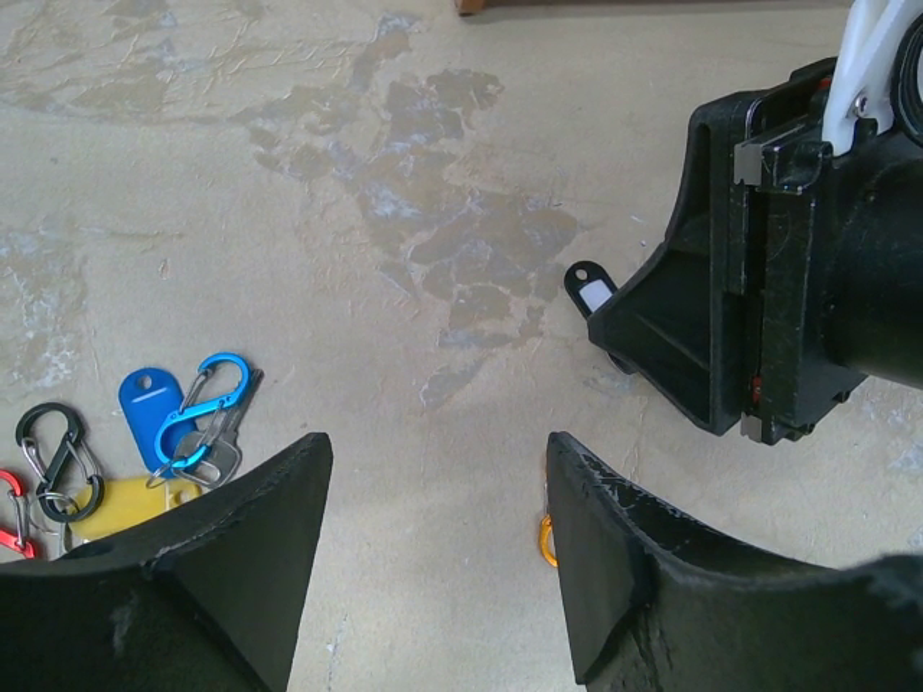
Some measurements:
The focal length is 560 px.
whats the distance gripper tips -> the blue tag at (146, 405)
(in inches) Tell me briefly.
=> About 5.9 inches straight-line.
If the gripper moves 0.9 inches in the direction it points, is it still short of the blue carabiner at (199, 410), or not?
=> Yes
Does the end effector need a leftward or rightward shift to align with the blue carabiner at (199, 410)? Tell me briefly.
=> Left.
